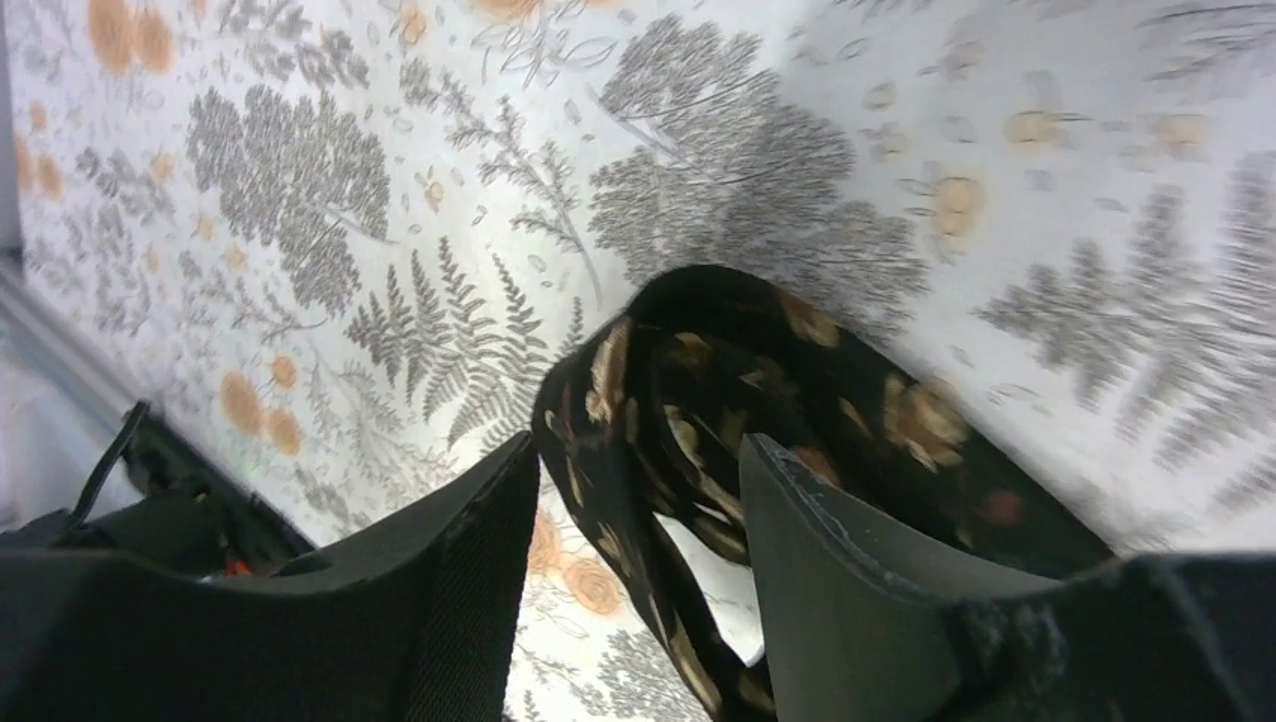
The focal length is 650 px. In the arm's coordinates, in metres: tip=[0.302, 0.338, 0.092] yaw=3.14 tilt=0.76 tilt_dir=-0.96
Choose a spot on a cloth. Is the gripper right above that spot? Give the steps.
Cloth: at (720, 361)
Going straight down, the gripper lands at: (738, 380)
Error right in the picture ≈ -0.005 m
Error up in the picture ≈ 0.006 m
Picture right, in the arm's axes = (cos(yaw), sin(yaw)) = (cos(3.14), sin(3.14)) = (-1.000, 0.002)
Picture up, in the arm's axes = (-sin(yaw), cos(yaw)) = (-0.002, -1.000)
Move = error right · picture right + error up · picture up = -0.005 · (-1.000, 0.002) + 0.006 · (-0.002, -1.000) = (0.005, -0.006) m
Goal = tip + move = (0.302, 0.338) + (0.005, -0.006) = (0.307, 0.332) m
Distance to move = √(0.005² + (-0.006)²) = 0.008 m
Lined up (within 0.02 m)? 0.008 < 0.02, so yes
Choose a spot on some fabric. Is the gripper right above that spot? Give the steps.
Fabric: at (360, 194)
Going straight down, the gripper lands at: (738, 380)
Error right in the picture ≈ -0.196 m
Error up in the picture ≈ 0.057 m
Picture right, in the arm's axes = (cos(yaw), sin(yaw)) = (cos(3.14), sin(3.14)) = (-1.000, 0.002)
Picture up, in the arm's axes = (-sin(yaw), cos(yaw)) = (-0.002, -1.000)
Move = error right · picture right + error up · picture up = -0.196 · (-1.000, 0.002) + 0.057 · (-0.002, -1.000) = (0.196, -0.057) m
Goal = tip + move = (0.302, 0.338) + (0.196, -0.057) = (0.498, 0.281) m
Distance to move = √(0.196² + (-0.057)²) = 0.204 m
Lined up (within 0.02 m)? 0.204 ≥ 0.02, so no
